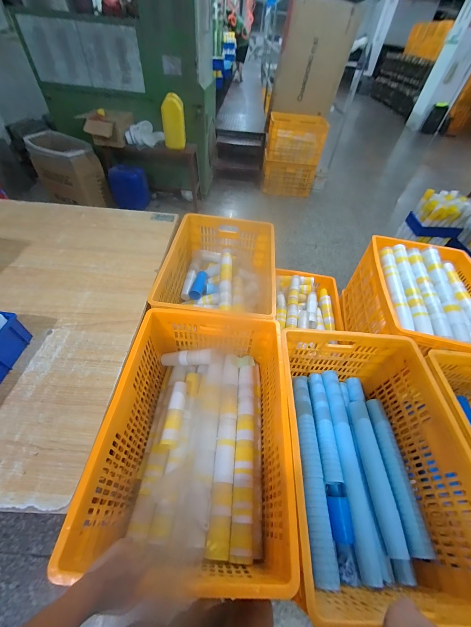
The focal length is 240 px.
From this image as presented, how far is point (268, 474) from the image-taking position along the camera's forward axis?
0.728m

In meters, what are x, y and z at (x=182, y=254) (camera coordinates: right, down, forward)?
(-0.265, -0.298, 1.225)

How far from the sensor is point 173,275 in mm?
1085

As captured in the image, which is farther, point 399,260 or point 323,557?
point 399,260

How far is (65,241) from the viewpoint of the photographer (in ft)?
3.362

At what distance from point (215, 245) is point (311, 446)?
1042 millimetres

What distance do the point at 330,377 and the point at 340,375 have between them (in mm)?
53

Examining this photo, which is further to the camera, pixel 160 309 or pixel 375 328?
pixel 375 328

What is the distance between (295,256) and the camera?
228.3cm

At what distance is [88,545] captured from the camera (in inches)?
21.51

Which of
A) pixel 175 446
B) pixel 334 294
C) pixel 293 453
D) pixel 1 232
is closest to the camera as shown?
pixel 293 453

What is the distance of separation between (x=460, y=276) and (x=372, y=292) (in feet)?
1.558

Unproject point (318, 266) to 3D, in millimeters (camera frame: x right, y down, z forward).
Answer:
(759, -431, 2227)

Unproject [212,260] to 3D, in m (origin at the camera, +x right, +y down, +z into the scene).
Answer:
(-0.127, -0.296, 1.370)

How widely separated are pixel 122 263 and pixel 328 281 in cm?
121.5

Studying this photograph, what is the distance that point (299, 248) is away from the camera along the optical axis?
2377mm

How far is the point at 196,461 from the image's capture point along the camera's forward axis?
0.778m

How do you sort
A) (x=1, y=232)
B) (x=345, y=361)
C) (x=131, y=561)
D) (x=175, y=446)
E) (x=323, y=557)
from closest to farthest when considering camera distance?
(x=131, y=561) → (x=323, y=557) → (x=175, y=446) → (x=345, y=361) → (x=1, y=232)

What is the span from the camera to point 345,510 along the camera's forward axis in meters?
0.733

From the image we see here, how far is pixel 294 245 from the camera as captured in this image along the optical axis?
238.6 centimetres

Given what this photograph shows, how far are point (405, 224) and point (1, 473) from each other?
3.050 meters

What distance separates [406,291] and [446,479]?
661mm
